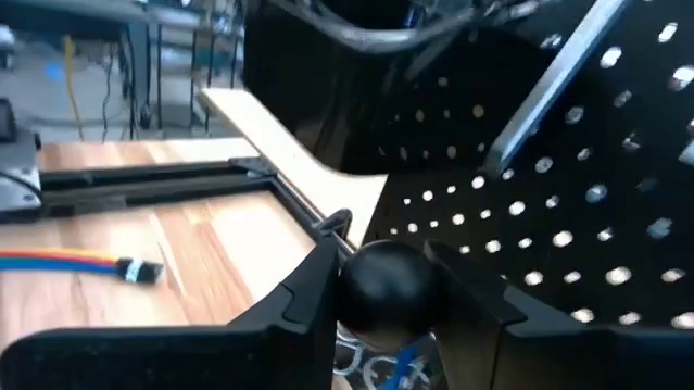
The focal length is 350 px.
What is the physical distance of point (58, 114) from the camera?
6.734ft

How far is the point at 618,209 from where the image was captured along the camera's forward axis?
14.6cm

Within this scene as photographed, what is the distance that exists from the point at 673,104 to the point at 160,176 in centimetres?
53.5

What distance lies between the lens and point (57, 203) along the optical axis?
39.4cm

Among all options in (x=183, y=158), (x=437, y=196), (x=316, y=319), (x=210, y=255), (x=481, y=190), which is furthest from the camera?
(x=183, y=158)

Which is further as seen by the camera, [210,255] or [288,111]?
[210,255]

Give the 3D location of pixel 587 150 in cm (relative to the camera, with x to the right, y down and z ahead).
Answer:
(10.6, -2.0, 15.2)

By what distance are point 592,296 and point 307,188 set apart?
509 mm

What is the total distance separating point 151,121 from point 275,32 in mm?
2591

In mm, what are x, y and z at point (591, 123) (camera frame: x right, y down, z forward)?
(106, -31, 150)

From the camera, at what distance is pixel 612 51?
141mm

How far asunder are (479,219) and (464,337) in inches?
5.16

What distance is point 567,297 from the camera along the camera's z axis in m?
0.164

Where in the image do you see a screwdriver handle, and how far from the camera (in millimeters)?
(388, 280), 86 millimeters

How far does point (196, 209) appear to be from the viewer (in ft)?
1.585

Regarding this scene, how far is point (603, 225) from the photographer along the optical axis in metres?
0.150

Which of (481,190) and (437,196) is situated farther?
(437,196)

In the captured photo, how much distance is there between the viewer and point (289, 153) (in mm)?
732
